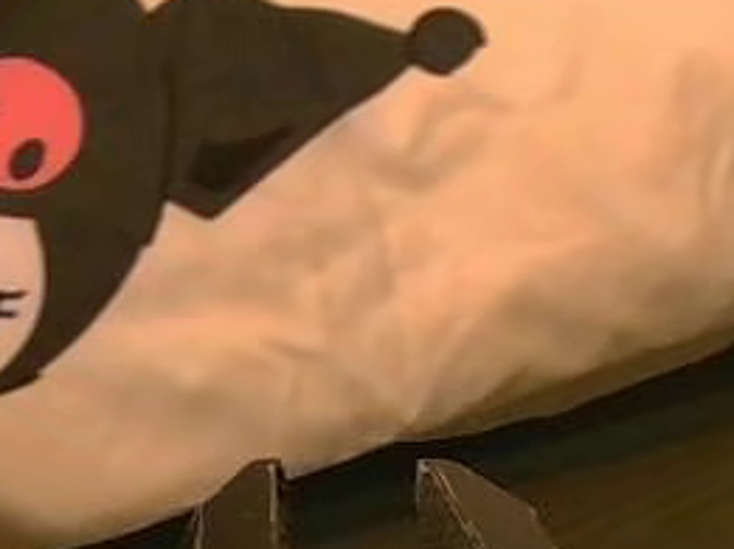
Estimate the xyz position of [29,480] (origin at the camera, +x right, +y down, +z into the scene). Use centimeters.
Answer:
(-9.1, 5.6, 30.2)

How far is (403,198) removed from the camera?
0.970 ft

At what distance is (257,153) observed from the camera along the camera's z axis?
301mm

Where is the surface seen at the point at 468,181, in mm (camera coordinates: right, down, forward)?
(25, -23, 296)

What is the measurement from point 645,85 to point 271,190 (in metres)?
0.097

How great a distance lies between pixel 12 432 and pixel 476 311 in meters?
0.126

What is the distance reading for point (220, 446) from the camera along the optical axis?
0.299 m

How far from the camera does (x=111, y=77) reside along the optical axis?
12.29 inches

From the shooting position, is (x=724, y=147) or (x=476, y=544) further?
(x=724, y=147)

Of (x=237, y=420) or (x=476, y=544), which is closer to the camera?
(x=476, y=544)

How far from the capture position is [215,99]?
1.008ft

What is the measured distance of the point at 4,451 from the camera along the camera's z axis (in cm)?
30.0

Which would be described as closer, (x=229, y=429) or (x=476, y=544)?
(x=476, y=544)

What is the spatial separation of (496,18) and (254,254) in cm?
8.7

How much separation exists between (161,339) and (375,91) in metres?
0.084

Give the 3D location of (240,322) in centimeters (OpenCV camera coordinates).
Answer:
(-3.3, 1.3, 29.2)

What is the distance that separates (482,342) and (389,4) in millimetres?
92

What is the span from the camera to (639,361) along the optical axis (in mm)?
336

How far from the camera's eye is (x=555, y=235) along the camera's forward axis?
29.6cm

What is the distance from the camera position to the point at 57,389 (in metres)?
0.296
